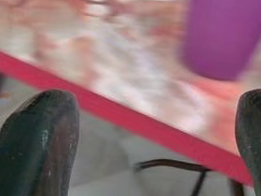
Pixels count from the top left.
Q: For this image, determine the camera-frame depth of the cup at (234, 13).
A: roughly 25.2 centimeters
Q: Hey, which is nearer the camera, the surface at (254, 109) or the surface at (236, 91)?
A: the surface at (254, 109)
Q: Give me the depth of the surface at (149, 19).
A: roughly 35.2 centimeters
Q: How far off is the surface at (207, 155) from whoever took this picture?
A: roughly 23.1 centimeters
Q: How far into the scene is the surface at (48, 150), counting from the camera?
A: roughly 7.0 centimeters
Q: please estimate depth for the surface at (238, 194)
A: roughly 55.9 centimeters
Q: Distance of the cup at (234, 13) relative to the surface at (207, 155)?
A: roughly 9.6 centimeters
